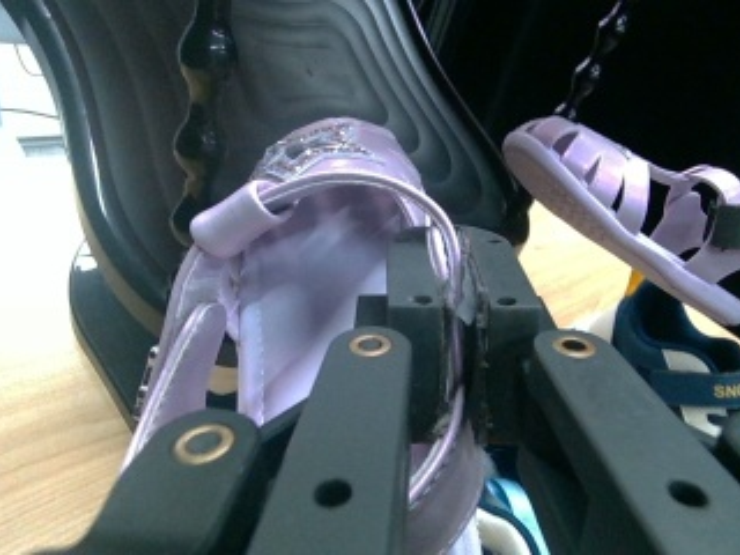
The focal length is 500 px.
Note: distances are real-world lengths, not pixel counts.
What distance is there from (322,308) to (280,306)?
0.44 inches

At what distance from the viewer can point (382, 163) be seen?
6.19 inches

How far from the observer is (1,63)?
4.875 feet

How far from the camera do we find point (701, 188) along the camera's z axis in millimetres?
281

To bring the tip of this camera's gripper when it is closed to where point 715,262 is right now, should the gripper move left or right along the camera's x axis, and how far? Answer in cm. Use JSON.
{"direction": "right", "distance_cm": 17.2}

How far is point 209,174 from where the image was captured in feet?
0.539

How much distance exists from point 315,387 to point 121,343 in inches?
10.42

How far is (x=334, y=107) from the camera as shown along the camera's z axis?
312 mm

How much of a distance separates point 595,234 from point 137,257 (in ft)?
0.729

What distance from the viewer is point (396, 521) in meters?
0.050

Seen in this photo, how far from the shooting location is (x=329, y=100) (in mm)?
312

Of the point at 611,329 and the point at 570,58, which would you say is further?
the point at 570,58

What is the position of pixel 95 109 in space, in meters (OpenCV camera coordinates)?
(-0.115, -0.071, 0.222)

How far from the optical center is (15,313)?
310mm

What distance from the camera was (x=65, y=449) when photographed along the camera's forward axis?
25.6cm

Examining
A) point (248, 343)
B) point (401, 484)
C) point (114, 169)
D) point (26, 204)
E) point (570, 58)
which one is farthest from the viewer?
point (570, 58)

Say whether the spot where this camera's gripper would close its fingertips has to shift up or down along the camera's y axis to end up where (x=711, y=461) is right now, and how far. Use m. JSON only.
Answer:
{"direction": "down", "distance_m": 0.018}

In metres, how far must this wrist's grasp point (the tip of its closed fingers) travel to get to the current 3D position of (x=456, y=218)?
0.214

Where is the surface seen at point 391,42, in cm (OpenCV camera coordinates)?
(1.7, -17.3, 36.8)

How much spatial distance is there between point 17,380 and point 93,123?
0.150 meters

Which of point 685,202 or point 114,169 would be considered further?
point 685,202

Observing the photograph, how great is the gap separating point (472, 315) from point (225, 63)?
10.3cm

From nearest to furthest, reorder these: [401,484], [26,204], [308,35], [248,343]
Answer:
[401,484]
[248,343]
[308,35]
[26,204]

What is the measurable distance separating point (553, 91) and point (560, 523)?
154.4 centimetres

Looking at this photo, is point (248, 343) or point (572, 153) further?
point (572, 153)

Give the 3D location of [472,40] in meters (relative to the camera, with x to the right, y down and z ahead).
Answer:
(0.316, -0.724, 1.507)

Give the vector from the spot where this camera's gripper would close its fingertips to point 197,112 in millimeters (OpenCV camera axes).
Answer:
(-69, -50, 41)
